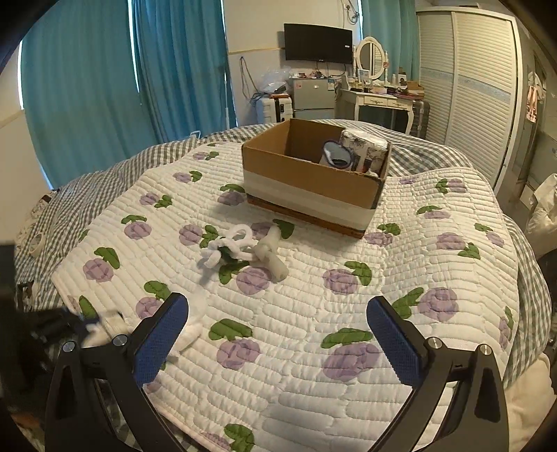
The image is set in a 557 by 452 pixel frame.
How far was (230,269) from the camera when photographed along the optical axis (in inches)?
11.05

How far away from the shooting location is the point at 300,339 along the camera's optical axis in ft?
0.668

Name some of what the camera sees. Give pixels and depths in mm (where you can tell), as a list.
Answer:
- cardboard box (306, 174): 283 mm
- dressing table (379, 99): 1620 mm
- floral quilt (383, 264): 261 mm
- checked bedspread (87, 195)

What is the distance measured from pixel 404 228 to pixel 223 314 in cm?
29.2

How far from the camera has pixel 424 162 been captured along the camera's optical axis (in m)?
0.401

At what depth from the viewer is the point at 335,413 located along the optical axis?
116 mm

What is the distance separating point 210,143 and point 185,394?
595 millimetres

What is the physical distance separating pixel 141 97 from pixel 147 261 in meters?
2.223

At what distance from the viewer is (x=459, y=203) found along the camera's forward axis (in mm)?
289

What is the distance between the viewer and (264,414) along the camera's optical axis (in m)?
0.134

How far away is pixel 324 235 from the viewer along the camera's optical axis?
0.324 meters

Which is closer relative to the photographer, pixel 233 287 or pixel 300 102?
pixel 233 287

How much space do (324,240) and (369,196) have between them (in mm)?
95

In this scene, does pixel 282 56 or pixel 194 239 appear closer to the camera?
pixel 194 239

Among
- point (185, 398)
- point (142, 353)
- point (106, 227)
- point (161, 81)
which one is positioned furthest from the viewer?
point (161, 81)

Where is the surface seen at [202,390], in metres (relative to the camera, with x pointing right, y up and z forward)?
(-0.073, -0.151, 0.157)

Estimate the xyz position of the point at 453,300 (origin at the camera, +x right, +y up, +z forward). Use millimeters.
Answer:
(167, -63, 147)

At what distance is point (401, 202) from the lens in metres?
0.367
